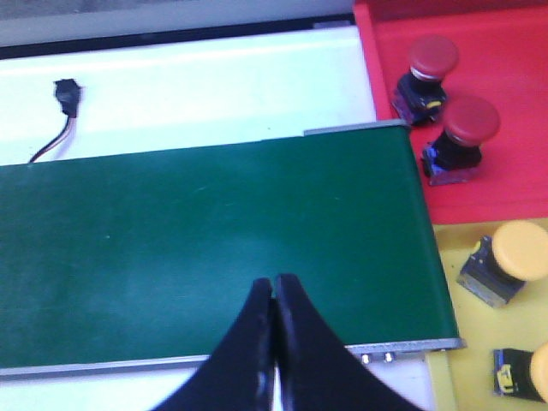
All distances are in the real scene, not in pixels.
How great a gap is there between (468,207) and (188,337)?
0.732 ft

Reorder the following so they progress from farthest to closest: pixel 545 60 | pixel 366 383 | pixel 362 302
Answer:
pixel 545 60
pixel 362 302
pixel 366 383

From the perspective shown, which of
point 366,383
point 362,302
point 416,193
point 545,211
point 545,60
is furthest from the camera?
point 545,60

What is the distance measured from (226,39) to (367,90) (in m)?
0.160

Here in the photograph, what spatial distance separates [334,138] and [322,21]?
20.0cm

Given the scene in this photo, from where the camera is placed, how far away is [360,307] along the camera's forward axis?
0.259m

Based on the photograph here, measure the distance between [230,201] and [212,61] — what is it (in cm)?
20.8

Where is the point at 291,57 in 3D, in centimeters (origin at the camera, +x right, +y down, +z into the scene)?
(2.1, -14.2, 43.6)

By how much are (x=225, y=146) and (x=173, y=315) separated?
0.124m

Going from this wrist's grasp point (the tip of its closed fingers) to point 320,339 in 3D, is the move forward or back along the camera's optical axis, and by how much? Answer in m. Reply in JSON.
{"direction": "back", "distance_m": 0.036}

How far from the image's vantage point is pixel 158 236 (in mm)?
288

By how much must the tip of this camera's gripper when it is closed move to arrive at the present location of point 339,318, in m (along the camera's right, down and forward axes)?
(0.038, 0.043, 0.141)

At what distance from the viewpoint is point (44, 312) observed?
0.272 m

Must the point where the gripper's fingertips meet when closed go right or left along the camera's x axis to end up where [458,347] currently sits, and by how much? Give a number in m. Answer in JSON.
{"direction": "right", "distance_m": 0.105}

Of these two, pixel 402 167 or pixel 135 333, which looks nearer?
pixel 135 333

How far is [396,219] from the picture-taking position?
28.1cm

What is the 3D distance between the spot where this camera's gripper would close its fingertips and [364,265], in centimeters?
16.4

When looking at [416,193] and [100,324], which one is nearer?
[100,324]

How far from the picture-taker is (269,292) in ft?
0.332

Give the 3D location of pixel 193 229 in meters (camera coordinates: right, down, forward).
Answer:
(-0.053, 0.023, 0.289)

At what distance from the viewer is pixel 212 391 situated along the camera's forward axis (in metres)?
0.065

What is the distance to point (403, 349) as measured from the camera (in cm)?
24.7

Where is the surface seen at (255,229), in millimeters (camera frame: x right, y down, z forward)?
(-11, 23, 286)

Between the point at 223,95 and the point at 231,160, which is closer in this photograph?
the point at 231,160

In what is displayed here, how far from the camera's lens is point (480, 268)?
29.3cm

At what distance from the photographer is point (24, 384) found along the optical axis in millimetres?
322

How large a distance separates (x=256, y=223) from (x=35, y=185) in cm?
16.6
